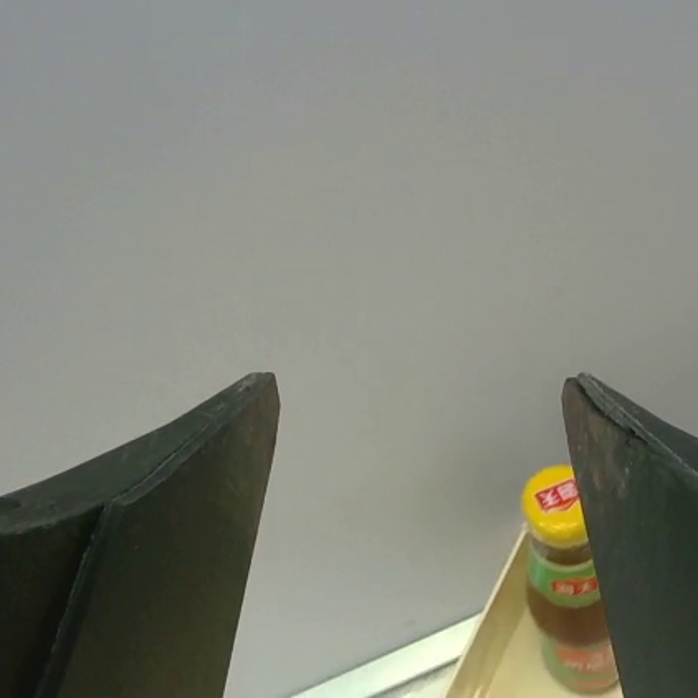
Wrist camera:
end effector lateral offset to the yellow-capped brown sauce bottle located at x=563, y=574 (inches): right: 2.5
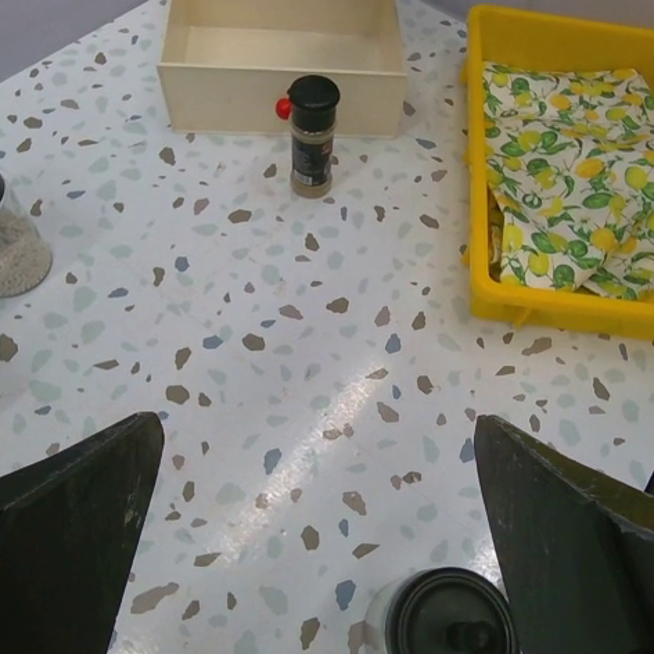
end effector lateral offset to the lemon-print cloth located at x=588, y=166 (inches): right: 9.1
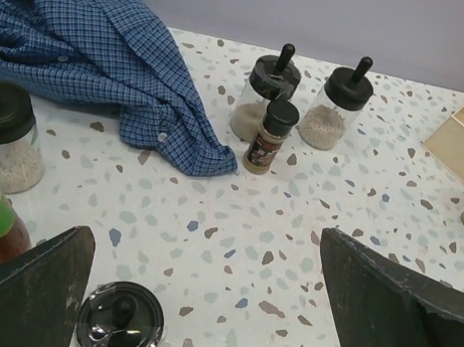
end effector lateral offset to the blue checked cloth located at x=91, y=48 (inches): left: 6.3
